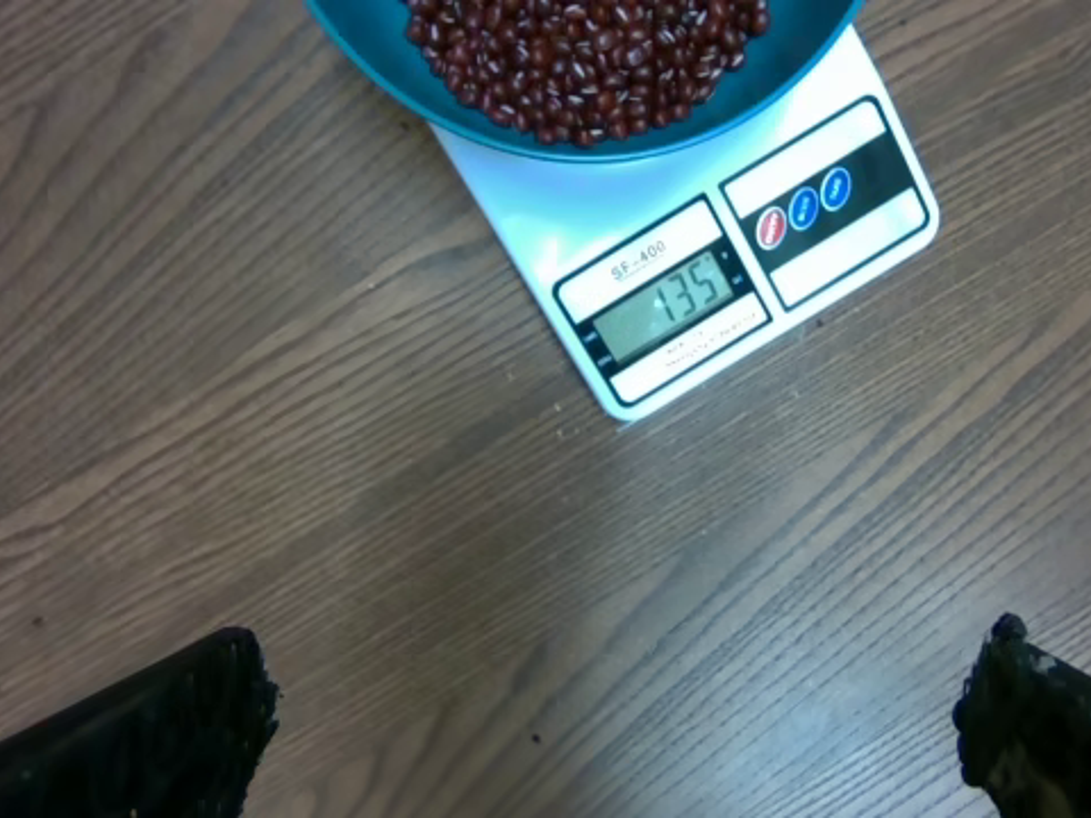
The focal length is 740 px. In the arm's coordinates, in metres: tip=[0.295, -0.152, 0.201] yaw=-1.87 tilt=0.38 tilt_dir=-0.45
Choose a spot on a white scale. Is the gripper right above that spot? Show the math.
White scale: at (687, 248)
Where the gripper would land: (598, 451)
Error right in the image ≈ 0.033 m
Error up in the image ≈ 0.081 m
Image right, in the arm's axes = (cos(yaw), sin(yaw)) = (cos(-1.87), sin(-1.87)) = (-0.295, -0.956)
Image up, in the arm's axes = (-sin(yaw), cos(yaw)) = (0.956, -0.295)
Move = error right · image right + error up · image up = 0.033 · (-0.295, -0.956) + 0.081 · (0.956, -0.295) = (0.068, -0.055) m
New position = tip + move = (0.295, -0.152) + (0.068, -0.055) = (0.363, -0.207) m
Length of the move = √(0.068² + (-0.055)²) = 0.087 m
Lined up (within 0.02 m)? 0.087 ≥ 0.02, so no
